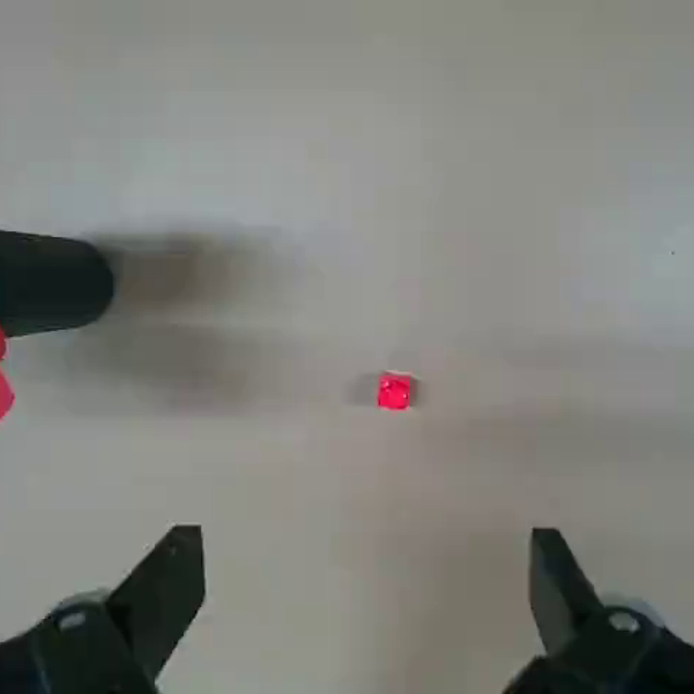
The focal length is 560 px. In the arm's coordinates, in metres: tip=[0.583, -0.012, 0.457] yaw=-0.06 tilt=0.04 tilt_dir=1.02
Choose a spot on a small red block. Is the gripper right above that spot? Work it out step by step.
Small red block: pixel (395, 386)
Where the gripper would land: (392, 361)
Gap right in the image ≈ 0.003 m
Gap up in the image ≈ -0.021 m
Image right, in the arm's axes = (cos(yaw), sin(yaw)) = (cos(-0.06), sin(-0.06)) = (0.998, -0.060)
Image up, in the arm's axes = (-sin(yaw), cos(yaw)) = (0.060, 0.998)
Move = gap right · image right + gap up · image up = 0.003 · (0.998, -0.060) + (-0.021) · (0.060, 0.998) = (0.002, -0.021) m
Goal = tip + move = (0.583, -0.012) + (0.002, -0.021) = (0.585, -0.033) m
Distance to move = √(0.002² + (-0.021)²) = 0.021 m
Lined up (within 0.02 m)? 0.021 ≥ 0.02, so no
